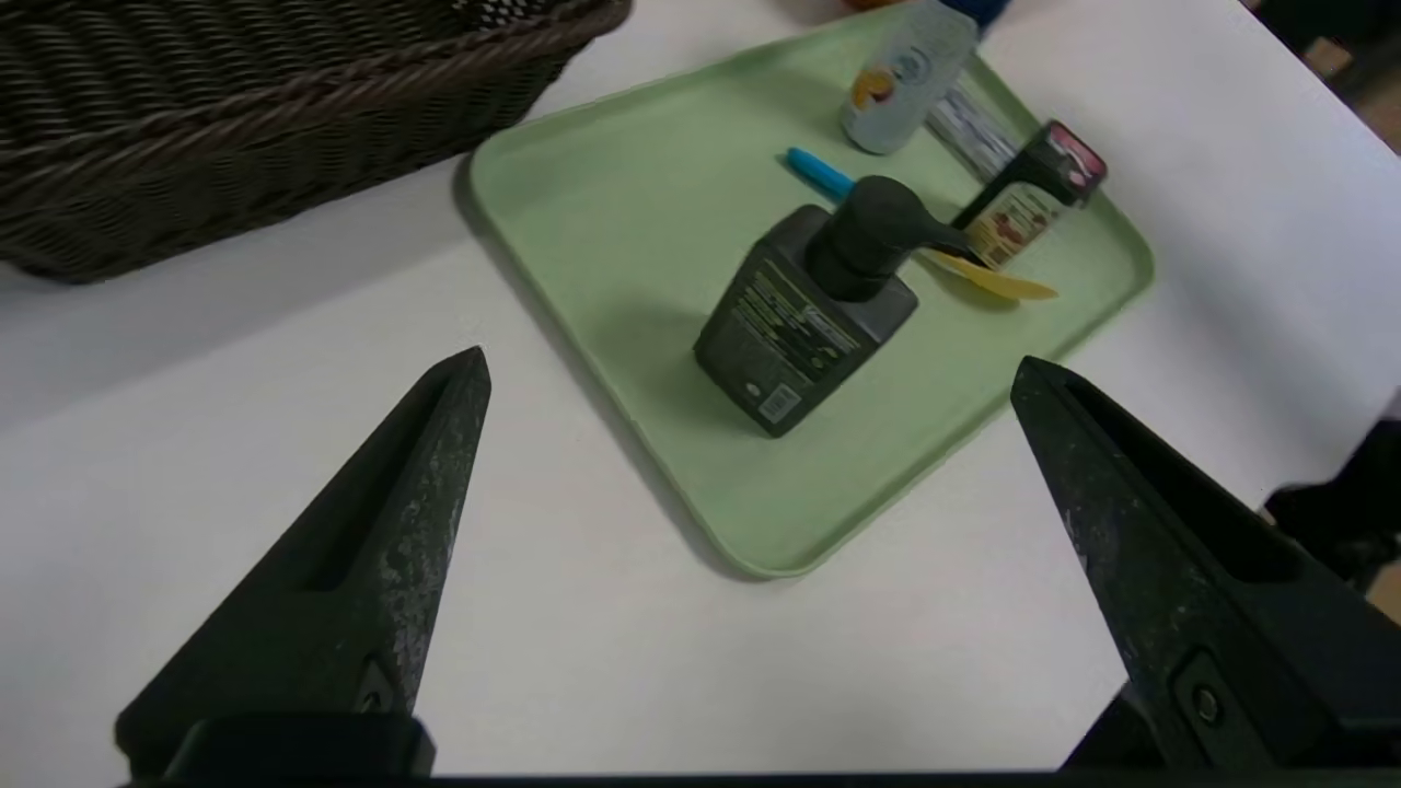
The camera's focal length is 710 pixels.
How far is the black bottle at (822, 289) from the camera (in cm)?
26.3
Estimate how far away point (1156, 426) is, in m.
0.423
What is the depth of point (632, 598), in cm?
30.1
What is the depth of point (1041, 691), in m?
0.334
